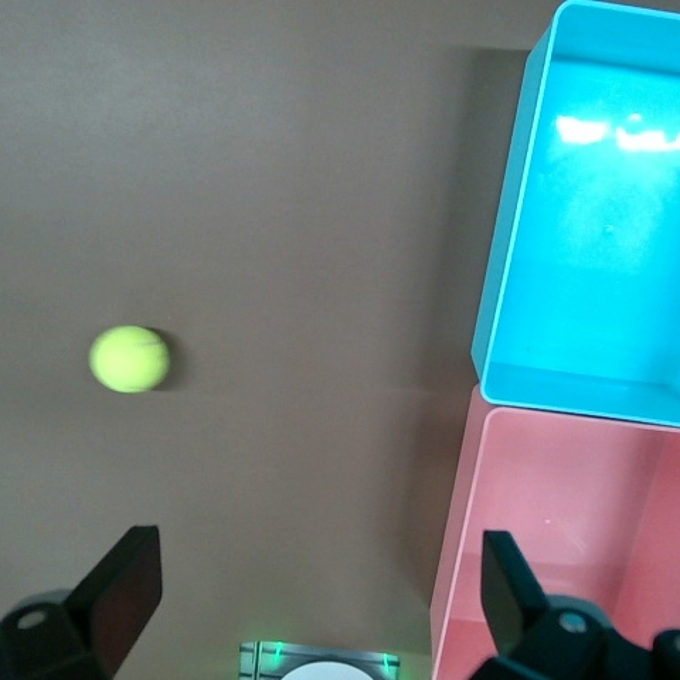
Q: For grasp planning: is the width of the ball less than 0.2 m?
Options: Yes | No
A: Yes
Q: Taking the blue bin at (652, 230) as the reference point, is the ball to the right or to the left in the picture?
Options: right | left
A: left
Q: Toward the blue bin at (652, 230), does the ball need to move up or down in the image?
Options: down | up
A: up
